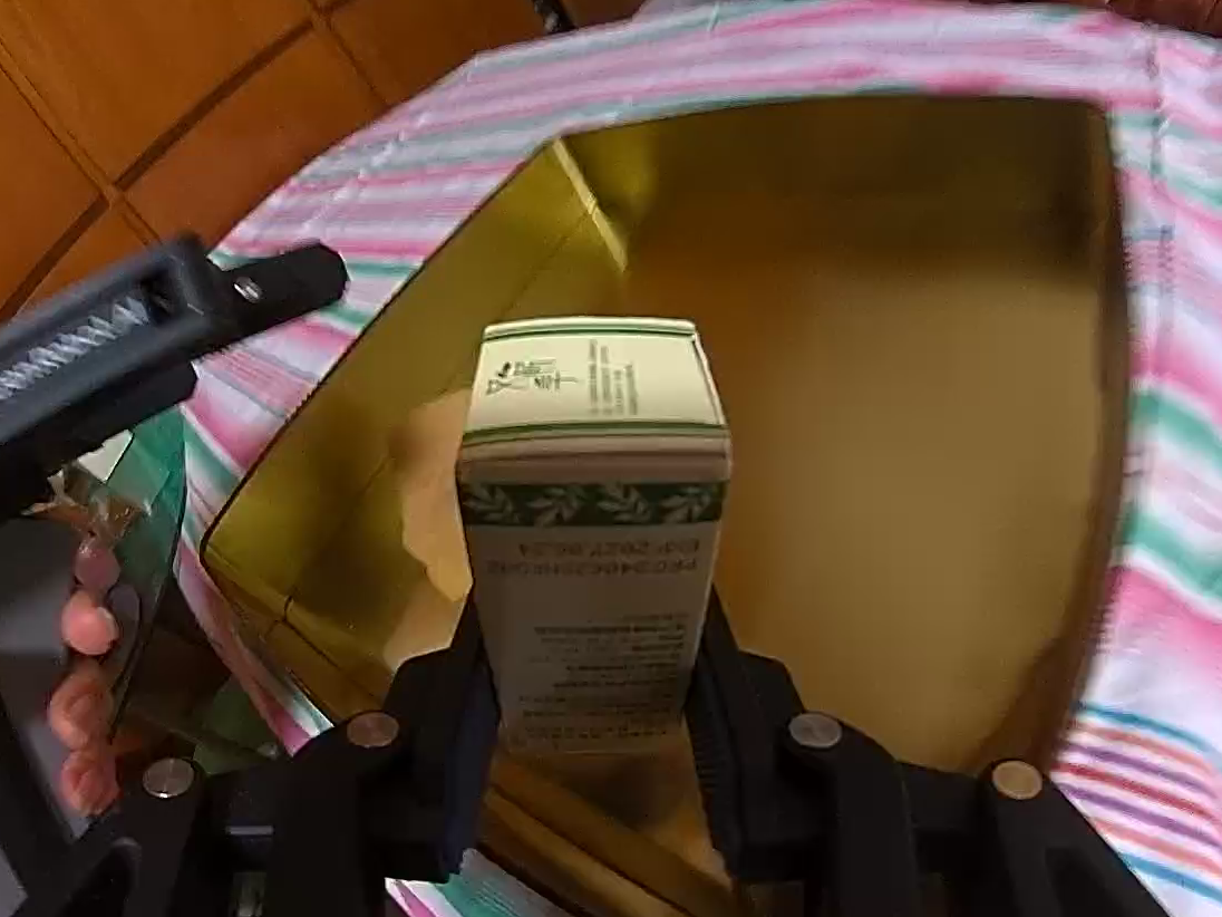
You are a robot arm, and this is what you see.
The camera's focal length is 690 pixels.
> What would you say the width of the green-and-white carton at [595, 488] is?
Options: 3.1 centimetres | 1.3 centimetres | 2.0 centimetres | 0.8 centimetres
3.1 centimetres
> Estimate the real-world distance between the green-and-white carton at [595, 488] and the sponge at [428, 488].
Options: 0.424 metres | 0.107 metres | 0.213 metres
0.213 metres
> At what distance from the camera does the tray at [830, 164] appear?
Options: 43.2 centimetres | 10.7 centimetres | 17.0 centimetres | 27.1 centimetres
27.1 centimetres
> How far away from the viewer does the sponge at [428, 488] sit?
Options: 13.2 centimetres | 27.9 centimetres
27.9 centimetres
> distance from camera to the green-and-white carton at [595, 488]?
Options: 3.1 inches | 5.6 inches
3.1 inches
